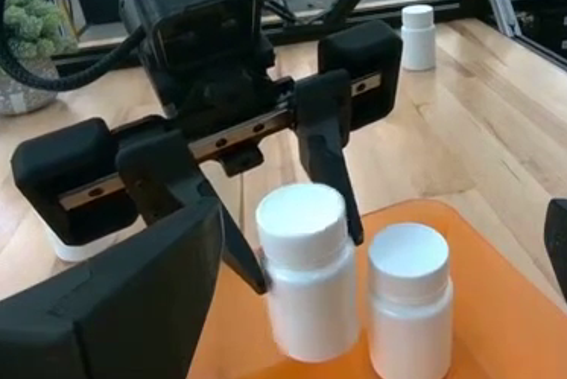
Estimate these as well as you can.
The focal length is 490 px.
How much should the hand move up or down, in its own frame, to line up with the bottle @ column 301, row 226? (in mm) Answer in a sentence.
For the arm to point straight at the bottle @ column 301, row 226, its up/down shift in the gripper's own frame is 42 mm down.

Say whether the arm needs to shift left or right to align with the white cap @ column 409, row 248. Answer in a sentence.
The white cap @ column 409, row 248 lies to the gripper's right.

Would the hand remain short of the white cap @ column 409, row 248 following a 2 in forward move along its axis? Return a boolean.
true

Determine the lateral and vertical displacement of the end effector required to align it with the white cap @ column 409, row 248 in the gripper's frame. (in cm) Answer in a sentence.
The in-plane displacement from the gripper axis to the white cap @ column 409, row 248 amounts to 2.0 cm right and 6.7 cm down.

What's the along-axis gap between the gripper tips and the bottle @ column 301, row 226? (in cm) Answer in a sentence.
Projected onto the approach axis, the distance from the fingertips to the bottle @ column 301, row 226 comes to 6.9 cm.

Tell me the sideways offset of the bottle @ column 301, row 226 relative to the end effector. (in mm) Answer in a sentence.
Centering the tool tip on the bottle @ column 301, row 226 calls for a sideways translation of 26 mm left.

